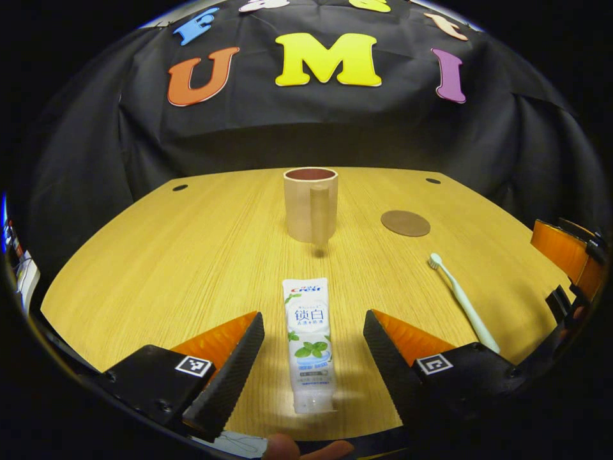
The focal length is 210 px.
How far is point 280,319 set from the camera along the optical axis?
0.554 ft

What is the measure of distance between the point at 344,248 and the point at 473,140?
2.511ft

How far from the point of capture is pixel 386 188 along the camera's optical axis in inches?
17.78

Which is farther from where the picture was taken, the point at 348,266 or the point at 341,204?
the point at 341,204

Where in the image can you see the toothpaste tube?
[308, 345]

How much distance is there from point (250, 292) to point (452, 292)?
0.737 ft

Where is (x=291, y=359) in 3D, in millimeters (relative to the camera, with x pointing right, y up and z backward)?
(-13, -117, -133)

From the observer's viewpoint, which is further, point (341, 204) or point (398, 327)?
point (341, 204)

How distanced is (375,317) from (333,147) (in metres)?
0.599

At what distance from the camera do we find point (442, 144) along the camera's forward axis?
1.834 feet

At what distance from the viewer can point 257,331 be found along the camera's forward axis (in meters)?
0.125

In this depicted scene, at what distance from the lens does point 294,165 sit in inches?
24.86

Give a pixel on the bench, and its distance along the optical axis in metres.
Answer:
(164, 268), 0.220 metres

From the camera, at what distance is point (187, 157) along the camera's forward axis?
0.592 meters

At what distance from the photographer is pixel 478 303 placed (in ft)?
0.518

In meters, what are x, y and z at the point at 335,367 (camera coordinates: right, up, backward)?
(0.022, -0.123, -0.127)

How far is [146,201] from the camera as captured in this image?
1.454ft

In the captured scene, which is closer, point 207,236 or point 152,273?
point 152,273

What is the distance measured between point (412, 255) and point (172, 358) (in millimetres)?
273
